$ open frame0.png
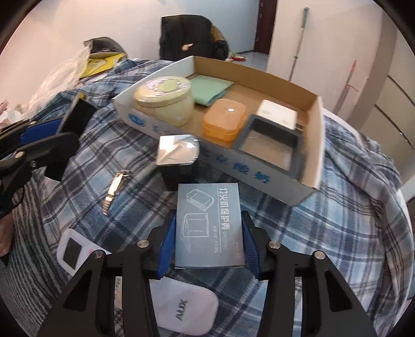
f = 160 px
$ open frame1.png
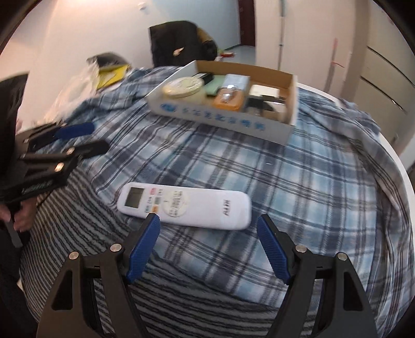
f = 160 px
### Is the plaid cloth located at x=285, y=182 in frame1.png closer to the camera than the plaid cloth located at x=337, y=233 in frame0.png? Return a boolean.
False

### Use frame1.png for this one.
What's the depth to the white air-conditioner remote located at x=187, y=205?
151 millimeters.

